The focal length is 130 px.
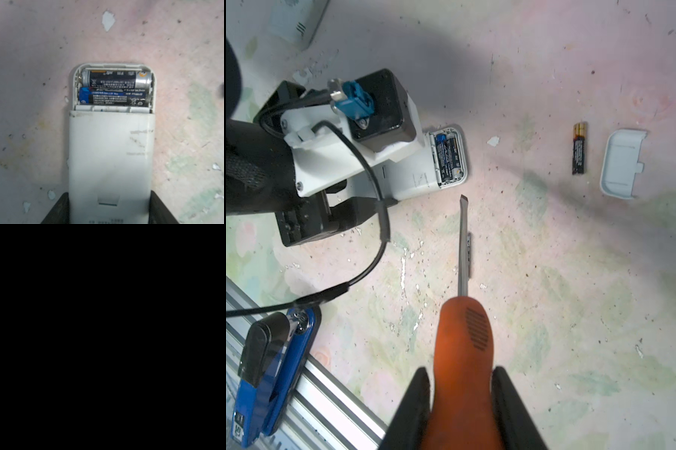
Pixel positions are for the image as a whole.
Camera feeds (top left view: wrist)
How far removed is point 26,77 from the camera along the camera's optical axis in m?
0.098

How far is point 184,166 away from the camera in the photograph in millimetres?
94

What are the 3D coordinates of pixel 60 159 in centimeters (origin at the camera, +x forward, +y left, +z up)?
(9.6, 3.9, -3.4)

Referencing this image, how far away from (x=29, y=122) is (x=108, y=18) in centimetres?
9.2

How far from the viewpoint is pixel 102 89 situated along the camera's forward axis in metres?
0.085

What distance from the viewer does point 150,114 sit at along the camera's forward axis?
0.259 ft

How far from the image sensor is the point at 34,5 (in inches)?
3.89

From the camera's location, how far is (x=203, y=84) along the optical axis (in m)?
0.094

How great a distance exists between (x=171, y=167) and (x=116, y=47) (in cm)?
9.0

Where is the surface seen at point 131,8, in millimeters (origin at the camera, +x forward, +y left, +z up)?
(96, -13, 67)

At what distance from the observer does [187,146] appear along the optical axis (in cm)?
9.4

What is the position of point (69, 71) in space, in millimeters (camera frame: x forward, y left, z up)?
(97, 32, 28)

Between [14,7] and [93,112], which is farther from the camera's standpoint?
[14,7]

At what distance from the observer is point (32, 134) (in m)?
0.098

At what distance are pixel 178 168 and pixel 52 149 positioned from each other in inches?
3.71

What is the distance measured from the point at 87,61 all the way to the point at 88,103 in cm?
3.2

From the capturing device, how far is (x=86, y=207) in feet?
0.255

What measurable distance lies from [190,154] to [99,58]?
9.1 centimetres
